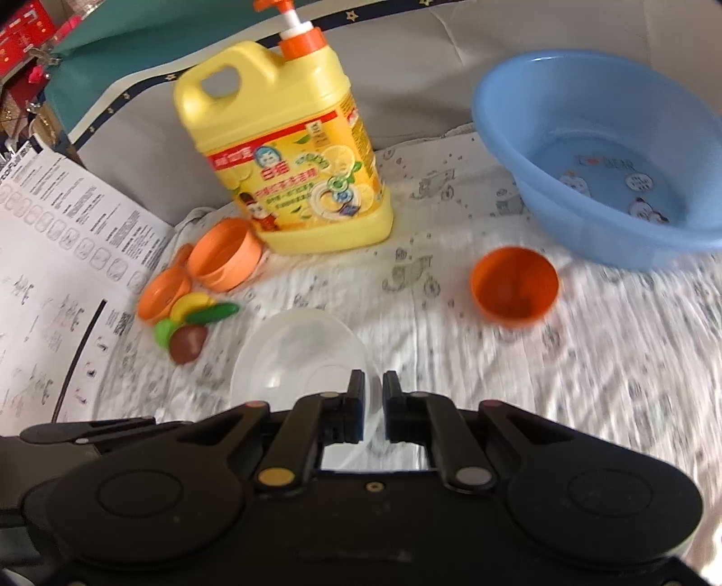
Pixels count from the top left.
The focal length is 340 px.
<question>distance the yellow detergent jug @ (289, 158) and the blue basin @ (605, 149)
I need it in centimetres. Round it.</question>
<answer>34 centimetres</answer>
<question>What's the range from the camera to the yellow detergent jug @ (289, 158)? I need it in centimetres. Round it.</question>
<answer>25 centimetres</answer>
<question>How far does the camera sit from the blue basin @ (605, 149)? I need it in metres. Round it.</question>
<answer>0.29 metres</answer>
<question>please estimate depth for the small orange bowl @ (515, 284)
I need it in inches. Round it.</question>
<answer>10 inches</answer>
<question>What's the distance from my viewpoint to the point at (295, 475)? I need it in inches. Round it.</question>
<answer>2 inches</answer>
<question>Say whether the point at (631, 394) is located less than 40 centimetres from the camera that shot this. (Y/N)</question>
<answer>Y</answer>
